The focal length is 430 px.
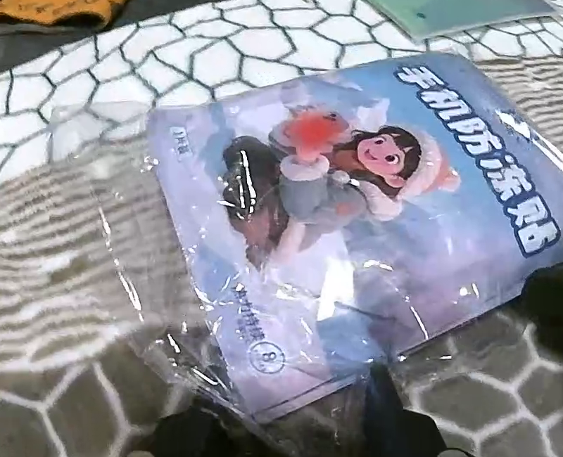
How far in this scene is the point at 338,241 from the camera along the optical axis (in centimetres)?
12.7

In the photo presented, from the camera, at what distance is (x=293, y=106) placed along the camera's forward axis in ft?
0.505

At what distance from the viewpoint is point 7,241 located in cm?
14.9

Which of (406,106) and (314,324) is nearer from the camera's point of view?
(314,324)

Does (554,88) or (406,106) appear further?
(554,88)

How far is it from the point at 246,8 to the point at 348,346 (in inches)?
7.80

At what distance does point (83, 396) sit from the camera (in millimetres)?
122

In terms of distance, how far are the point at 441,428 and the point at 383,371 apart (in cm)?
3.3

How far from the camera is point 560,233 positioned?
129mm

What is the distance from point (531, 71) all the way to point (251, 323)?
221 millimetres

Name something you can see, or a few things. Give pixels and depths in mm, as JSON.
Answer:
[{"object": "patterned cloth", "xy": [176, 38], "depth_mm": 212}]

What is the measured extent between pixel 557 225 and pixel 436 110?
61 millimetres

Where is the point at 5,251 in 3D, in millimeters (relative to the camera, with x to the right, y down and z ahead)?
(-109, 6, 147)

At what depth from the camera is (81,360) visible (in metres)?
0.128

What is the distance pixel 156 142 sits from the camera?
151 millimetres

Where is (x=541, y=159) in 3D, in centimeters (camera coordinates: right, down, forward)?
(9.8, -2.8, 14.3)

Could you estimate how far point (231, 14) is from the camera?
22.4 cm

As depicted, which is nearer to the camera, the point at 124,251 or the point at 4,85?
the point at 124,251
